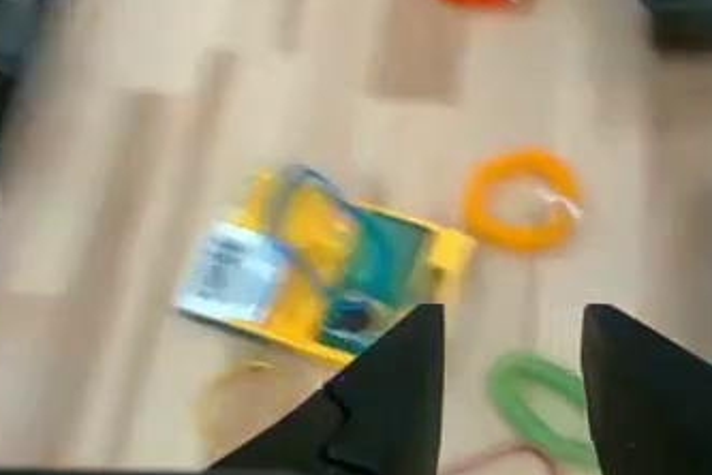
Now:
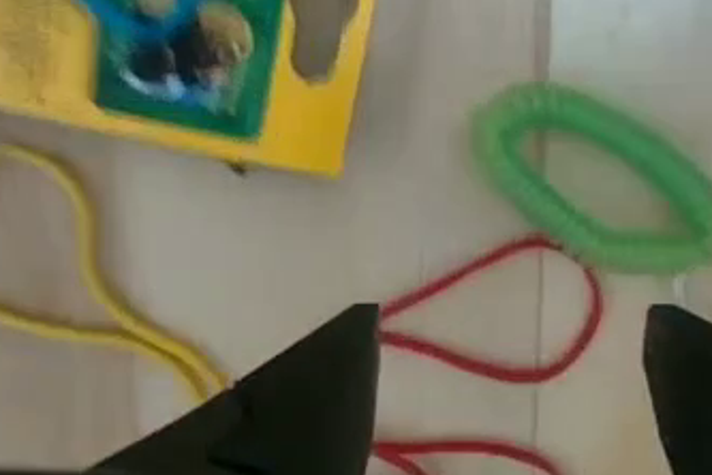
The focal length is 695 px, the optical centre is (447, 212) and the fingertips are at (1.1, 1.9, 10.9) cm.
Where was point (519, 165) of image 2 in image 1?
[515, 397]
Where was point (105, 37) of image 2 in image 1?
[324, 310]
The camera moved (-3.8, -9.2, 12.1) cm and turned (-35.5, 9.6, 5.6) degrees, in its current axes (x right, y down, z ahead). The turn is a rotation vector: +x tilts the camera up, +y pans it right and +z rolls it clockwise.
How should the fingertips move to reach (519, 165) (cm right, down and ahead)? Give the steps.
Same point in image 1: (515, 397)
Lens distortion: small
Without the rotation = (515, 397) rotated by (35.5, -9.6, -5.6) degrees = (391, -51)
Disparity in y = -51 − 165 = -216 px
Pixels from centre = -51 − 212 = -263 px
Depth = (focal length × move down − pixels from centre × move ahead) / disparity = (695 × (-9.2) − (-263) × 12.1) / (-216) = (-6394 − (-3182.3)) / (-216) = -3211.7 / (-216) = 14.9 cm
Right of the camera = (x − centre x) × depth / focal length = (519 − 447) × 14.9 / 695 = 1.5 cm
Down from the camera = (y − centre y) × depth / focal length = (165 − 212) × 14.9 / 695 = -1.0 cm
From the fingertips = (right, down, depth) − fingertips = (1.5, -1.0, 14.9) − (1.1, 1.9, 10.9) = (0.4, -2.9, 4.0) cm
Between the fingers? no
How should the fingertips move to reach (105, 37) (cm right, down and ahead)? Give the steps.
Same point in image 1: (324, 310)
Lens distortion: small
Without the rotation = (324, 310) rotated by (35.5, -9.6, -5.6) degrees = (162, -135)
Disparity in y = -135 − 37 = -172 px
Pixels from centre = -135 − 212 = -347 px
Depth = (focal length × move down − pixels from centre × move ahead) / disparity = (695 × (-9.2) − (-347) × 12.1) / (-172) = (-6394 − (-4198.7)) / (-172) = -2195.3 / (-172) = 12.8 cm
Right of the camera = (x − centre x) × depth / focal length = (105 − 447) × 12.8 / 695 = -6.3 cm
Down from the camera = (y − centre y) × depth / focal length = (37 − 212) × 12.8 / 695 = -3.2 cm
From the fingertips = (right, down, depth) − fingertips = (-6.3, -3.2, 12.8) − (1.1, 1.9, 10.9) = (-7.4, -5.1, 1.9) cm
Between the fingers? no
